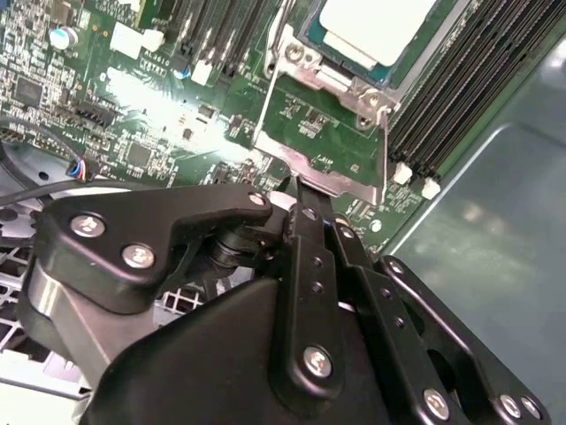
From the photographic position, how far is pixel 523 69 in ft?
0.581

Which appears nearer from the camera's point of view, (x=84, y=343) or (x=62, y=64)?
(x=84, y=343)

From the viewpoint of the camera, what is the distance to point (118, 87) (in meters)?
0.173

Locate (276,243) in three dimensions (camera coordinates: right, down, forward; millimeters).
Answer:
(-2, 11, 114)

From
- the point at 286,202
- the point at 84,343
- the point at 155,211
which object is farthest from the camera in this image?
the point at 286,202

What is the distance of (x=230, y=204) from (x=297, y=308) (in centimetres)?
4.2

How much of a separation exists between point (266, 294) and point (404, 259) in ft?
0.508

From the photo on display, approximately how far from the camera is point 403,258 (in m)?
0.216

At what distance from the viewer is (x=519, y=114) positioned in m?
0.178

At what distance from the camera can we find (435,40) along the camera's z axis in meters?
0.167

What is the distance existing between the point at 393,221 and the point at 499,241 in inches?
2.71

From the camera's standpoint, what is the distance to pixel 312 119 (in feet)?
0.610

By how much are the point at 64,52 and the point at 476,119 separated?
211mm

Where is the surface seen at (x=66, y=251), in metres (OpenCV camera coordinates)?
(-0.039, 0.007, 0.063)

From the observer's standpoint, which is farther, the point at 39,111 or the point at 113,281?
the point at 39,111

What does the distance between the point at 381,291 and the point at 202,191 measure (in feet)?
0.188

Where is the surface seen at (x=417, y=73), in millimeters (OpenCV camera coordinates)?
(68, -68, 175)

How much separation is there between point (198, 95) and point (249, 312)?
0.441ft

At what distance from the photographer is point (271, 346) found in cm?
6.8

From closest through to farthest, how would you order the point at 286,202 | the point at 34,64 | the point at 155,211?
the point at 155,211 → the point at 286,202 → the point at 34,64

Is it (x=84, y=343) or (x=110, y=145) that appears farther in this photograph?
(x=110, y=145)

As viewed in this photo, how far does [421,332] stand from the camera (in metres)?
0.103

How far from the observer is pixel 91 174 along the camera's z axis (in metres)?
0.194
